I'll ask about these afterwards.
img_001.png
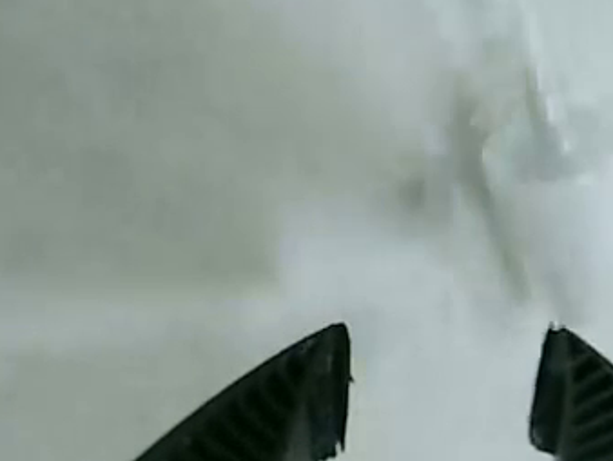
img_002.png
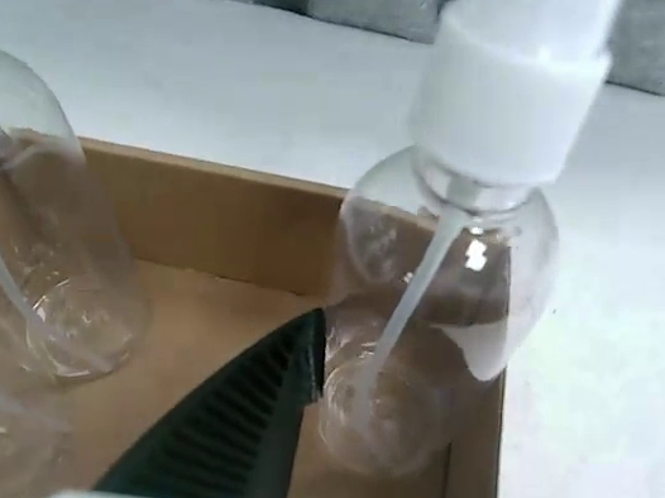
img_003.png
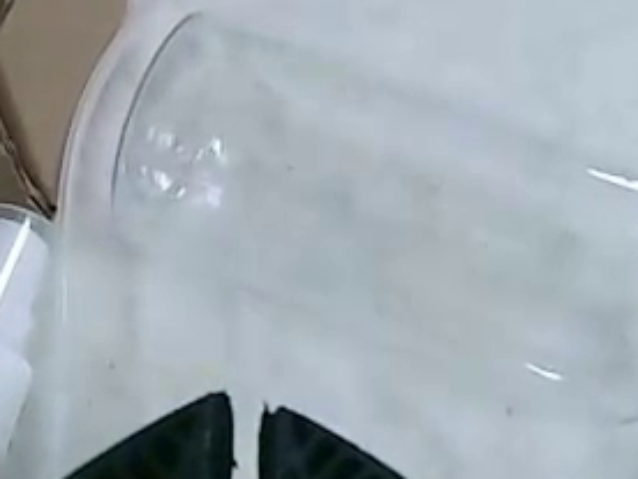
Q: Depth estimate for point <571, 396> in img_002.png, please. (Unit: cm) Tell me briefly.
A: Point <571, 396> in img_002.png sits about 18.3 cm away.
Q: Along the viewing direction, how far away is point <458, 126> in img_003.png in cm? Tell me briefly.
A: Somewhere near 20.5 cm.
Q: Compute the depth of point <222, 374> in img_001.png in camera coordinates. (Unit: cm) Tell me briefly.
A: 14.1 cm or so.
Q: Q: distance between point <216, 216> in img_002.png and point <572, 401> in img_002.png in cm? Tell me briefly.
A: Roughly 13.0 cm.
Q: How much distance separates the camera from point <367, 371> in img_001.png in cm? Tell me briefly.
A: The camera is 15.0 cm from point <367, 371> in img_001.png.
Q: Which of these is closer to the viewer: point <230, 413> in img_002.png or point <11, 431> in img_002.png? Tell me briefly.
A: Point <230, 413> in img_002.png is the nearer one.
